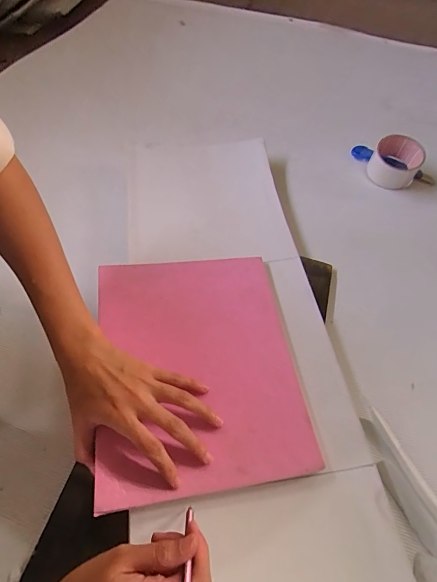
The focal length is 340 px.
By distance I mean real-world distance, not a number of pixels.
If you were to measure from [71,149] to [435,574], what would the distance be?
2.585 feet

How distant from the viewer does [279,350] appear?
400 millimetres

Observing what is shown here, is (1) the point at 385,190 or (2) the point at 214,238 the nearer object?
(2) the point at 214,238

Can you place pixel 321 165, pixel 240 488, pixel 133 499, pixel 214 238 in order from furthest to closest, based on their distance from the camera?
1. pixel 321 165
2. pixel 214 238
3. pixel 240 488
4. pixel 133 499

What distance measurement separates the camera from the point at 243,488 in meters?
0.323

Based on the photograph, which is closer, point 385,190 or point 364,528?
point 364,528

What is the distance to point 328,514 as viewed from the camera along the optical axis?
31.5 cm

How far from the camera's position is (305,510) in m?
0.316

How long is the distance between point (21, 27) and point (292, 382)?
126.9cm

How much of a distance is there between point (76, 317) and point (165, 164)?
37.8 centimetres

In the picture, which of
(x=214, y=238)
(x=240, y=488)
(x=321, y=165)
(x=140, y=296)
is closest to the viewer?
(x=240, y=488)

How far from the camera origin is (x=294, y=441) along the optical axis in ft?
1.118

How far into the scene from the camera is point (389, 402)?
15.72 inches

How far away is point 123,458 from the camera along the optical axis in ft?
1.018

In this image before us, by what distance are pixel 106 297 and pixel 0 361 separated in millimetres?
156

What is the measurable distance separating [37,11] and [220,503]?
134.3 centimetres

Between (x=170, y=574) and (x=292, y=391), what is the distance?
20.2 cm

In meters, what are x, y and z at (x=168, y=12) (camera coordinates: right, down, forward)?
(-0.152, -0.848, 1.022)

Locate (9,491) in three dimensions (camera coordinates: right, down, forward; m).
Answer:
(-0.210, 0.202, 0.338)

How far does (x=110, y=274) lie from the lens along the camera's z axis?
42.7 cm

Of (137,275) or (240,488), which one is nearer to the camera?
(240,488)

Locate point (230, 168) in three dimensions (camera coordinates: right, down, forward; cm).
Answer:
(2.1, -21.7, 59.5)

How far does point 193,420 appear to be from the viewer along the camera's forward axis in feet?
1.111
